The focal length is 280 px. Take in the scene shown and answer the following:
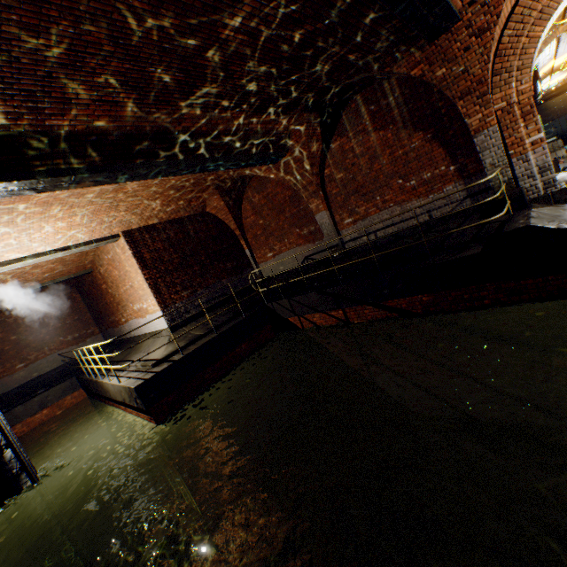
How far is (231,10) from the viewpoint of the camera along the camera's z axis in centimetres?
359

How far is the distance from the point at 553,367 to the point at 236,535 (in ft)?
27.9

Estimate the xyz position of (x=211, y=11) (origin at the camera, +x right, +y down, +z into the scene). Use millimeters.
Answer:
(-897, -3373, 3521)

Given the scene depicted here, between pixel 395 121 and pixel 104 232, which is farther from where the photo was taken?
pixel 104 232

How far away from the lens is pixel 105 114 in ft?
14.5

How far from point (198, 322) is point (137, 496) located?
7027mm

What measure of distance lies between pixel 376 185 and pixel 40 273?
1318cm

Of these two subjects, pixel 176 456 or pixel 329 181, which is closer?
pixel 176 456

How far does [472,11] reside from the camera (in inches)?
212

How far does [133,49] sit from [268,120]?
389 cm

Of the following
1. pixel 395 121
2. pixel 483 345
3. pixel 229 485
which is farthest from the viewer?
pixel 229 485

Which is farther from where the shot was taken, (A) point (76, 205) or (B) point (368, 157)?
(B) point (368, 157)

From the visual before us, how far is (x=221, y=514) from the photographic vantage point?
7.84m

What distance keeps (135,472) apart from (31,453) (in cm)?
508

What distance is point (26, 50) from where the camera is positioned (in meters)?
3.07

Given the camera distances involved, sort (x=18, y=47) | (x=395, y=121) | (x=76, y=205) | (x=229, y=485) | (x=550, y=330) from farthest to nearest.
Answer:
1. (x=229, y=485)
2. (x=395, y=121)
3. (x=76, y=205)
4. (x=550, y=330)
5. (x=18, y=47)

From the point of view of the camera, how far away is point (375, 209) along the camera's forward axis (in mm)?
9062

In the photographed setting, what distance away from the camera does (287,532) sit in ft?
24.0

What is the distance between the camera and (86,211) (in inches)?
307

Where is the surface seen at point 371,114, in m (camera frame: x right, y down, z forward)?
(2.52, -4.83, 8.11)

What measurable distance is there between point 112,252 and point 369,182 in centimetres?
980

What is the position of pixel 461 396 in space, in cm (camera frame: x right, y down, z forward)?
(451, 287, 720)

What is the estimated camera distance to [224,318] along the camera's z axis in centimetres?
1067
